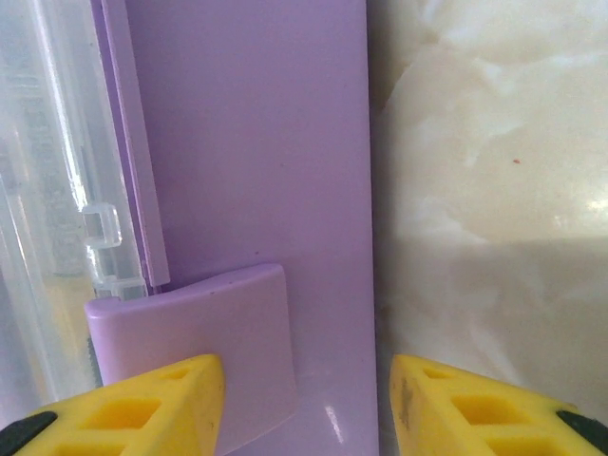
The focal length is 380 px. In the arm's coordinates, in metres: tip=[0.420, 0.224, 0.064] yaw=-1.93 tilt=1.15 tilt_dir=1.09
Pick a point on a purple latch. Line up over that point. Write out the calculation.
Purple latch: at (194, 351)
Spot straight below the gripper: (453, 325)
Gap right in the image ~ -0.009 m
Gap up in the image ~ 0.008 m (as if seen from straight overhead; perspective puts the point's pixel below the landing spot)
Image right, in the arm's axes = (cos(yaw), sin(yaw)) = (cos(-1.93), sin(-1.93)) = (-0.352, -0.936)
Image up, in the arm's axes = (-sin(yaw), cos(yaw)) = (0.936, -0.352)
Move = gap right * image right + gap up * image up = -0.009 * (-0.352, -0.936) + 0.008 * (0.936, -0.352) = (0.011, 0.006) m
New position = tip + move = (0.420, 0.224) + (0.011, 0.006) = (0.431, 0.230) m
Distance to move = sqrt(0.011**2 + 0.006**2) = 0.013 m
Lined up before moving (within 0.02 m)? 0.013 < 0.02, so yes
